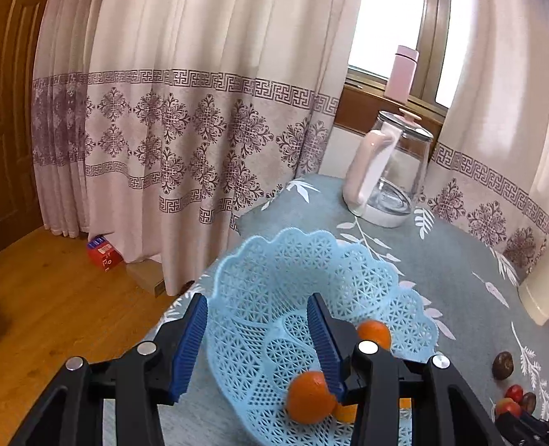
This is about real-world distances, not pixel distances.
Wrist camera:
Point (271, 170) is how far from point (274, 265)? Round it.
approx. 47 cm
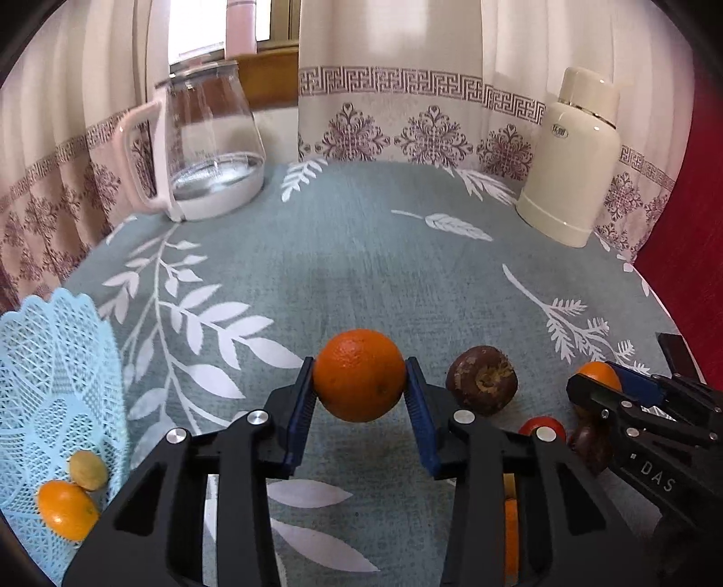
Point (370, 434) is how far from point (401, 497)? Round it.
approx. 4 cm
